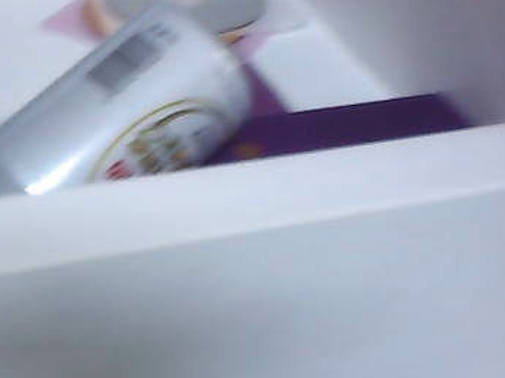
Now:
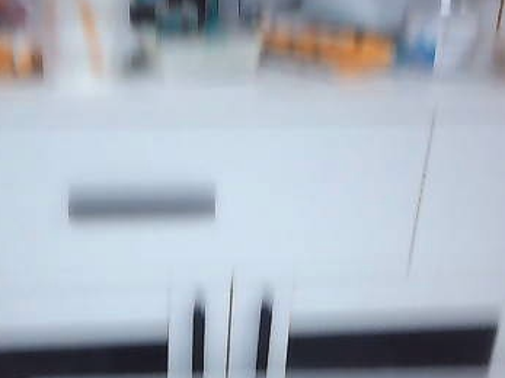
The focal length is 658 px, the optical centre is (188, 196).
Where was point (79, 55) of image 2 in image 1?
out of view
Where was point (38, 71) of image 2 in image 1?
out of view
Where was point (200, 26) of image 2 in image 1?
out of view
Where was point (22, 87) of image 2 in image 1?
out of view
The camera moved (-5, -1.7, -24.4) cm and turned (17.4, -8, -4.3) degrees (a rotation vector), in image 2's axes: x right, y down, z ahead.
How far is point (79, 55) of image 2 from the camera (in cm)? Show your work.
Same point in image 1: out of view, so can't triangulate
Depth by eye ~ 68.4 cm
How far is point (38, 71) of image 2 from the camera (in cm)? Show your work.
Same point in image 1: out of view, so can't triangulate
Depth by eye ~ 69.7 cm
